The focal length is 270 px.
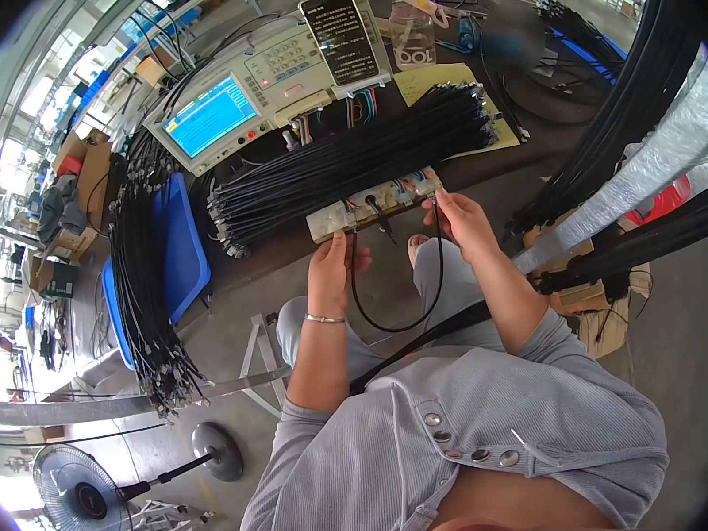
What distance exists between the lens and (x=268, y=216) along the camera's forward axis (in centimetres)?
44.5

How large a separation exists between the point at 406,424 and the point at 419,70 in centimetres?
63.4

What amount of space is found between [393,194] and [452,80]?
326 millimetres

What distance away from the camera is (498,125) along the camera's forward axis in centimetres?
40.0

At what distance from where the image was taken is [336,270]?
39.4cm

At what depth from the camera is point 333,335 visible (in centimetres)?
38.7

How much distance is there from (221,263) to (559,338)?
1.969 ft

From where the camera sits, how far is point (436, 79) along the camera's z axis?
0.47m

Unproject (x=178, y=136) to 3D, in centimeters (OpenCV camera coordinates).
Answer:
(-31.6, -23.6, 37.8)

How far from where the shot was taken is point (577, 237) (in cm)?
30.1

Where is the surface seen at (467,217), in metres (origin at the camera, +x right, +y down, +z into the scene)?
(0.161, -0.070, 0.361)

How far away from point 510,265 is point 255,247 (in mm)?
424

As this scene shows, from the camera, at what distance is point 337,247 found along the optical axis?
408 millimetres

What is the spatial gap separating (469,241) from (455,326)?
0.782 feet

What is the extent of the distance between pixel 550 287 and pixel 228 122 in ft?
2.33

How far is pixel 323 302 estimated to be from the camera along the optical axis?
377 mm

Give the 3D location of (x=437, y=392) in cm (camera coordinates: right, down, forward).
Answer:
(8.6, 13.0, 24.9)

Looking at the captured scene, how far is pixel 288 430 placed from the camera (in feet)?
1.06
